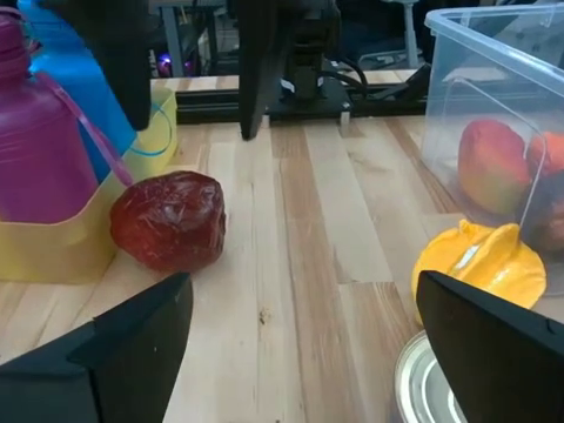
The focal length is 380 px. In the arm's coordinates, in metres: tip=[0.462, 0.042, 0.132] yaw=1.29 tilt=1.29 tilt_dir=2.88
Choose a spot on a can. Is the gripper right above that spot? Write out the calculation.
Can: at (428, 404)
Spot straight below the gripper: below the image
Error right in the image ≈ 0.056 m
Error up in the image ≈ 0.013 m
Image right, in the arm's axes = (cos(yaw), sin(yaw)) = (cos(1.29), sin(1.29)) = (0.277, 0.961)
Image up, in the arm's axes = (-sin(yaw), cos(yaw)) = (-0.961, 0.277)
Move = error right × image right + error up × image up = 0.056 × (0.277, 0.961) + 0.013 × (-0.961, 0.277) = (0.003, 0.057) m
Target = tip + move = (0.462, 0.042) + (0.003, 0.057) = (0.465, 0.099) m
Length of the move = √(0.003² + 0.057²) = 0.057 m
Lined up (within 0.02 m)? 0.057 ≥ 0.02, so no
